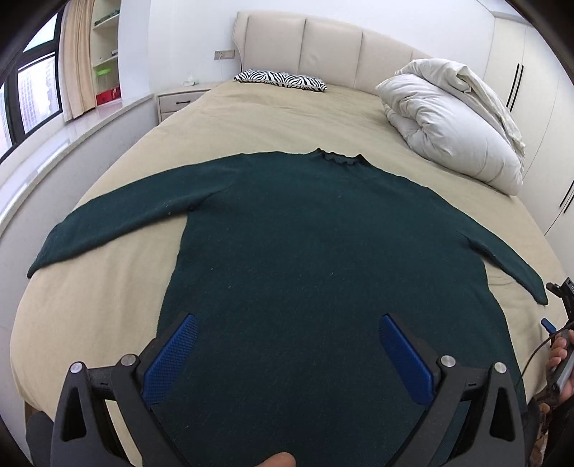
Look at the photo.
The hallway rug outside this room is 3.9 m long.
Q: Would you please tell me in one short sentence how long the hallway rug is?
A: The hallway rug is 3.9 m long.
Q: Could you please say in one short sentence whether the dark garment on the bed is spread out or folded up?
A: The dark garment is spread out flat on the bed.
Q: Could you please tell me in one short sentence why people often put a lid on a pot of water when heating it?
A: A lid keeps the heat in, so the water boils sooner.
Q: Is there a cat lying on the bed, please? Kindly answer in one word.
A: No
Q: Please compare the bed at [118, 316] and the collar at [339, 158] and say which is nearer to the camera.
A: bed
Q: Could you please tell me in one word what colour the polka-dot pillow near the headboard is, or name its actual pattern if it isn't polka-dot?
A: Zebra
Q: the dark green sweater at [316, 252] further from lens than pixel [322, 127]
Write 1 for yes and 0 for no.
A: 0
